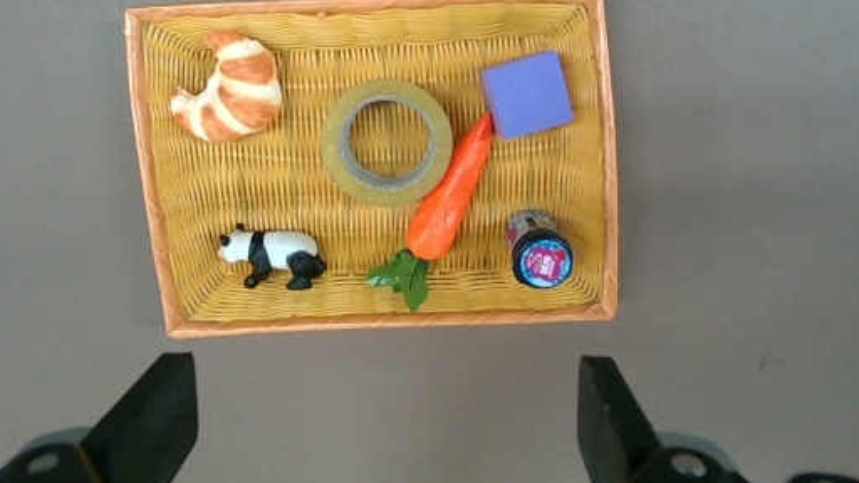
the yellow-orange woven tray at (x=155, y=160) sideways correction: left: 22.3 centimeters
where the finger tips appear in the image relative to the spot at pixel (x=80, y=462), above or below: above
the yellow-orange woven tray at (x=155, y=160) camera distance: 55.1 centimeters
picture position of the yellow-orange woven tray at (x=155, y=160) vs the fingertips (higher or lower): higher
